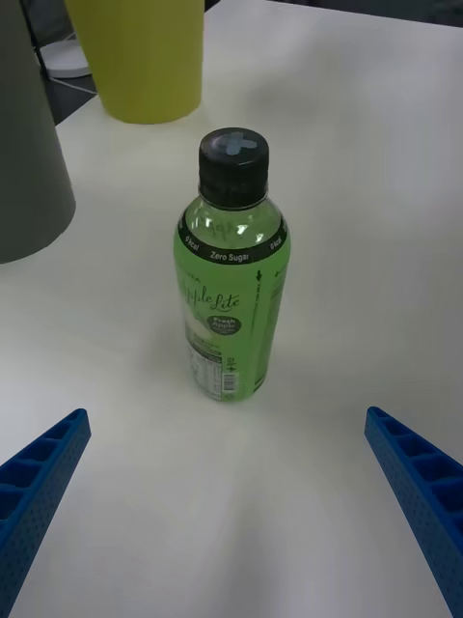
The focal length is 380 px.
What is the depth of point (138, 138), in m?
0.55
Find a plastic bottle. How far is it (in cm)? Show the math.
Pixel: (230, 280)
Opposite edges: (175, 264), (287, 264)
Apparent span = 287 − 175 = 112 px
True span ≈ 5.9 cm
Depth = focal length × true span ÷ apparent span = 380 × 5.9 ÷ 112 = 20.0 cm
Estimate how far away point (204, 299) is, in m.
0.20
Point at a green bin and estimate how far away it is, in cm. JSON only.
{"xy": [140, 54], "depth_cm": 48.6}
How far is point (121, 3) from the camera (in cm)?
43.7
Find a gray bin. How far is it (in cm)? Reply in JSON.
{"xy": [24, 145], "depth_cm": 33.5}
